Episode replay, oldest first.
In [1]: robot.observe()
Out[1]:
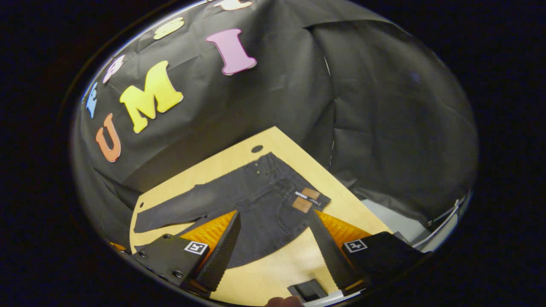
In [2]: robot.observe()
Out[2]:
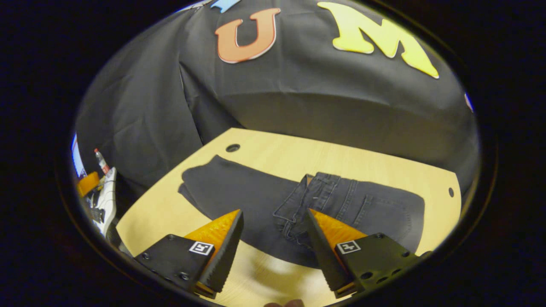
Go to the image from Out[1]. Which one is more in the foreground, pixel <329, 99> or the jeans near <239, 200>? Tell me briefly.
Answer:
I'd say the jeans near <239, 200>.
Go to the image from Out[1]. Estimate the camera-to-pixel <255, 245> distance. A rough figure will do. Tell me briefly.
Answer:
Its depth is about 0.21 m.
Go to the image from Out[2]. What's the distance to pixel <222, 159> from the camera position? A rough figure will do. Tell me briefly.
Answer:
Roughly 0.41 m from the viewpoint.
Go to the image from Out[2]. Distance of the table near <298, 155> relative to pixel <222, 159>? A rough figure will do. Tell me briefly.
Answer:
Somewhere around 0.24 m.
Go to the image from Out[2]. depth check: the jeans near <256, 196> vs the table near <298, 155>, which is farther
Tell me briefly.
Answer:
The table is further away.
